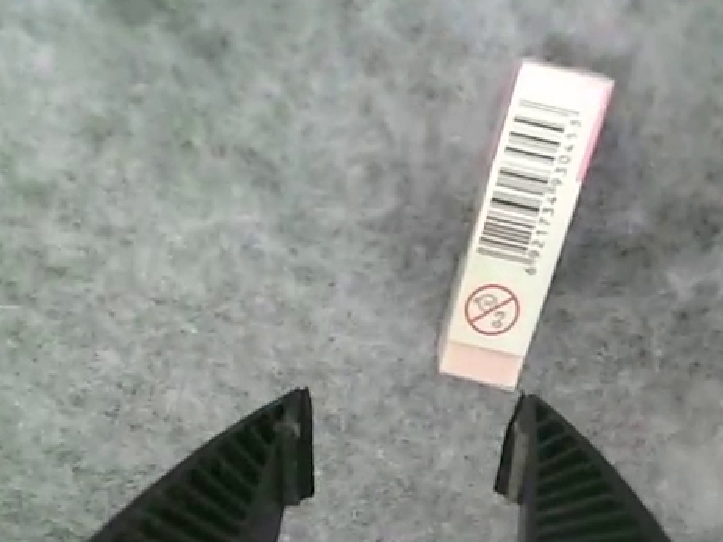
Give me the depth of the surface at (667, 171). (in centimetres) 13.7 cm.
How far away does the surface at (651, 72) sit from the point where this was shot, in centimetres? 13.1 cm.
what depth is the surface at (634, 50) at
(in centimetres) 13.0 cm.
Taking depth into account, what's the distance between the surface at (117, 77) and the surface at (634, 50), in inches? 3.7 in.
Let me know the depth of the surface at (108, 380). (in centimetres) 15.7 cm.
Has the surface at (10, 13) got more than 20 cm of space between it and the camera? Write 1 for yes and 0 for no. 0
